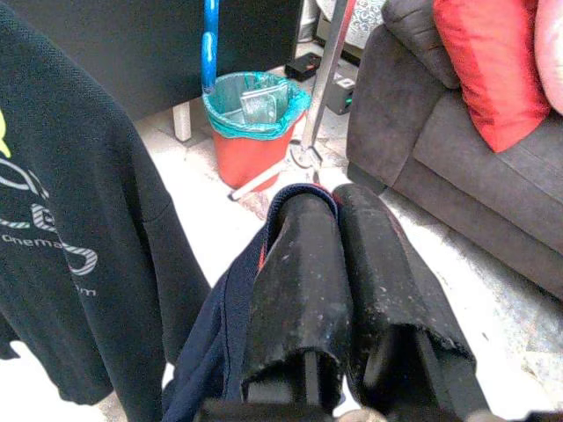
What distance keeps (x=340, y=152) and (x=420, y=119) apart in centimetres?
39.6

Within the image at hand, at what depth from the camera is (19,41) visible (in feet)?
0.54

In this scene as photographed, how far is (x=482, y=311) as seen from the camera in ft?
2.88

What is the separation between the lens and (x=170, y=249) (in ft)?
0.83

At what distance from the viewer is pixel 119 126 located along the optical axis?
188 millimetres

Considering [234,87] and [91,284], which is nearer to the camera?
[91,284]

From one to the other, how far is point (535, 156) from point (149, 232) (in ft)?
2.43

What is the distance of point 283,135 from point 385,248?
2.683 feet

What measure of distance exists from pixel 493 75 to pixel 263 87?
55.9 cm

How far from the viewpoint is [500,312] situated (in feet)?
2.90

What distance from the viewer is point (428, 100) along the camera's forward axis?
79.0 centimetres

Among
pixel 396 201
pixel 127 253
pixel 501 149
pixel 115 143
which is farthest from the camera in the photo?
pixel 396 201

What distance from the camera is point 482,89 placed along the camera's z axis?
2.143ft

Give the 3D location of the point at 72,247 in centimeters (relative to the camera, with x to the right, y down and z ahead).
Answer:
(-13.8, 2.8, 23.5)

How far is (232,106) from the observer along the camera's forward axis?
974 millimetres

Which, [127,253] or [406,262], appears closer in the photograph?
[406,262]

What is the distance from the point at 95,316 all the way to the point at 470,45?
69.6 centimetres

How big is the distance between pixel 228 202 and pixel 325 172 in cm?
33.2

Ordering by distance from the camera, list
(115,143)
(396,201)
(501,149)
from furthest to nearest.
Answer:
1. (396,201)
2. (501,149)
3. (115,143)

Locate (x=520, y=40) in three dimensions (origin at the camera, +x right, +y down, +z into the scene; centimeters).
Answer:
(41.1, -28.4, 61.6)

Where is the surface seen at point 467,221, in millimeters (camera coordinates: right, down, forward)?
(458, 40, 878)

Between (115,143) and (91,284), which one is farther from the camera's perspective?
(91,284)

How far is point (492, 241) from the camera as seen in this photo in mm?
863
